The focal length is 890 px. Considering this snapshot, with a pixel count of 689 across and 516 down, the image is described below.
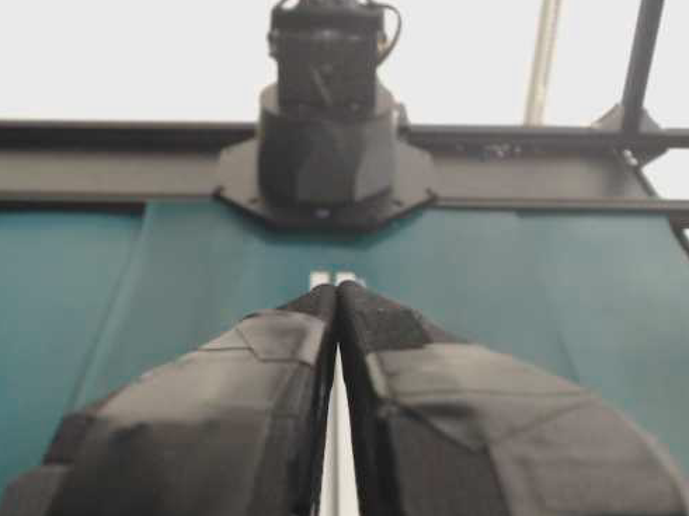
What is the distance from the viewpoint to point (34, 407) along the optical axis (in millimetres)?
570

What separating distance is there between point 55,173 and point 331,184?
11.57 inches

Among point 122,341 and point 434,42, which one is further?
point 434,42

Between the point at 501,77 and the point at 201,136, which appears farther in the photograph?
the point at 501,77

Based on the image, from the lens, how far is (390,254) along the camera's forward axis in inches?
29.04

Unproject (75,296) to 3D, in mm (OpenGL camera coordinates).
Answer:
(-206, -30, -683)

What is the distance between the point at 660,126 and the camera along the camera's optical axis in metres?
0.971

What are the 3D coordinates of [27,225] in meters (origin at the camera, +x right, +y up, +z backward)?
(-0.279, 0.029, -0.782)

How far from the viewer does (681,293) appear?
2.295ft

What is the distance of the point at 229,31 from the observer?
133.9cm

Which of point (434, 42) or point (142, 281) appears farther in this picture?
point (434, 42)

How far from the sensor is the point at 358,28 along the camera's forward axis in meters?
0.675

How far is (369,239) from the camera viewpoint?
2.491 feet

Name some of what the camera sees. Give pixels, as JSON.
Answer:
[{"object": "rail", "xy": [343, 474]}]

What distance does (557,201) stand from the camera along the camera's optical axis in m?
0.826

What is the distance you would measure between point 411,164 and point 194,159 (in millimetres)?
222

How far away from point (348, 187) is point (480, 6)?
2.441 feet

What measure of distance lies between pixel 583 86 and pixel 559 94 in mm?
40
